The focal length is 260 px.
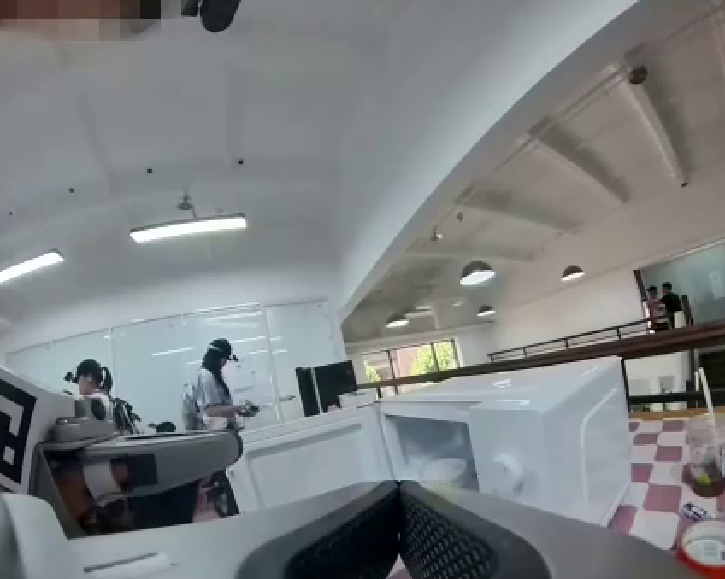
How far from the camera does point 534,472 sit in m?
0.174

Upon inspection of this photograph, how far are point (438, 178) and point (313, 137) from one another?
6.386 ft

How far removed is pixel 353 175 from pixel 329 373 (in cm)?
224.8

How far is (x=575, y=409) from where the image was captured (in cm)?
20.3

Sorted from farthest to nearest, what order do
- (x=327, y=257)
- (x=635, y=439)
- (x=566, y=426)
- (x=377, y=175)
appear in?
(x=327, y=257) → (x=377, y=175) → (x=635, y=439) → (x=566, y=426)

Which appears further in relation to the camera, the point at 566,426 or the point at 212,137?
the point at 212,137

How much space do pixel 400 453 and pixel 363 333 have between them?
4.969m

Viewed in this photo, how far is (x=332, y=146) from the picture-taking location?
3064 millimetres

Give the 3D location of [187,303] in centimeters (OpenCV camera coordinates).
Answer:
(-247.9, 9.8, 342.0)

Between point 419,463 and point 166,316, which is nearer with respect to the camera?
point 419,463

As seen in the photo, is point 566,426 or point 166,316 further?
point 166,316

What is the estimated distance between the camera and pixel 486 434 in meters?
0.234

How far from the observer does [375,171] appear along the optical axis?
8.199 feet

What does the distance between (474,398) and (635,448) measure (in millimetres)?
573

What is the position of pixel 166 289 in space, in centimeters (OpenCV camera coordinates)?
(-280.0, -11.6, 339.1)

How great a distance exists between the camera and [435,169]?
1646 millimetres

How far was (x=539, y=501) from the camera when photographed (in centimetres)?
16.2

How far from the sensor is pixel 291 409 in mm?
3344

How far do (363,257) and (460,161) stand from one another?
5.517ft

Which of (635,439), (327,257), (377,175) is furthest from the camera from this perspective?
(327,257)

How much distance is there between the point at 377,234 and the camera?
2.566m

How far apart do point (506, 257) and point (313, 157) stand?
14.963 feet

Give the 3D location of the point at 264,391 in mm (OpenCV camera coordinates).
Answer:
(-1395, 1357, 3324)
